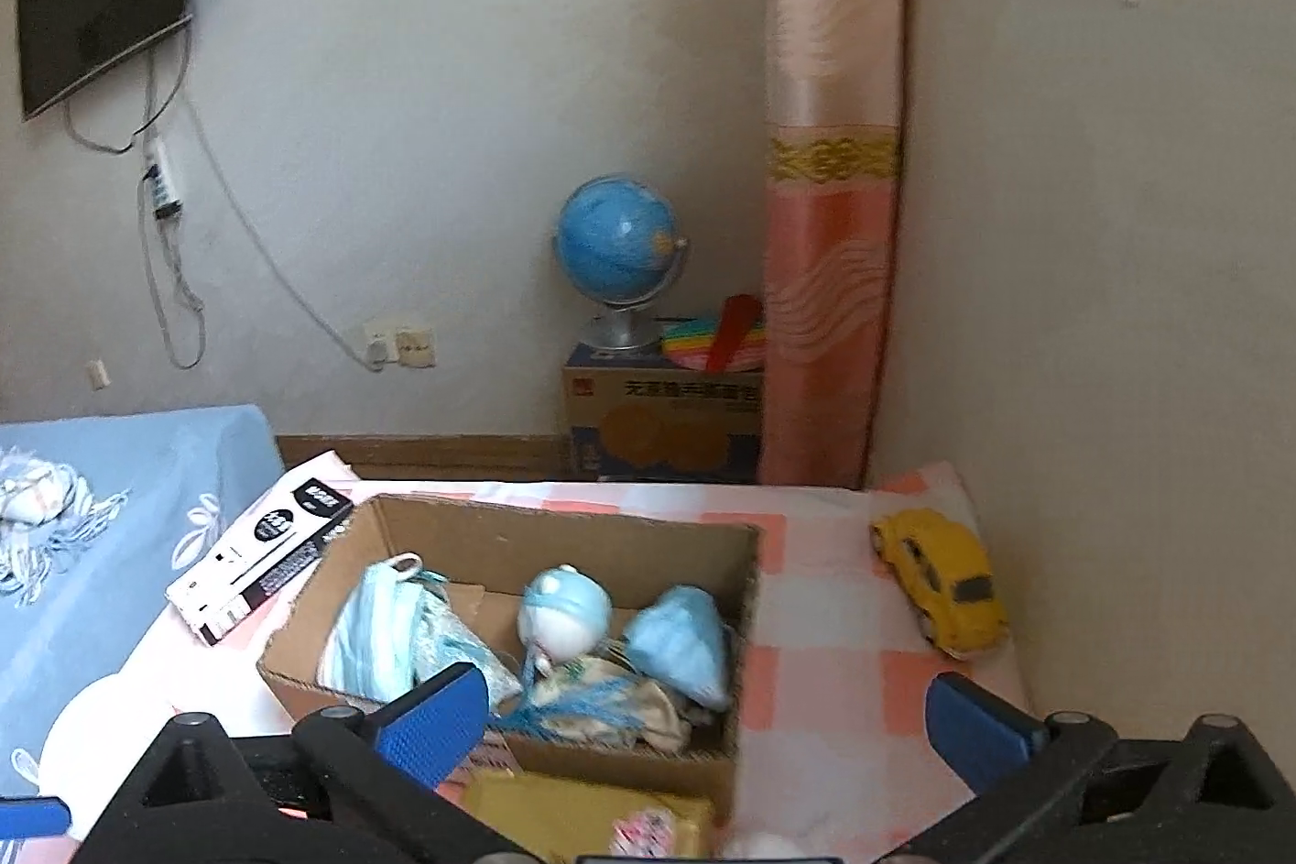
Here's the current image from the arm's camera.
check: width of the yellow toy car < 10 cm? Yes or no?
Yes.
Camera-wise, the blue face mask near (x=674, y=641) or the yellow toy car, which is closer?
Looks like the blue face mask.
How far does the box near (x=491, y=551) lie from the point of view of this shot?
About 37.3 cm.
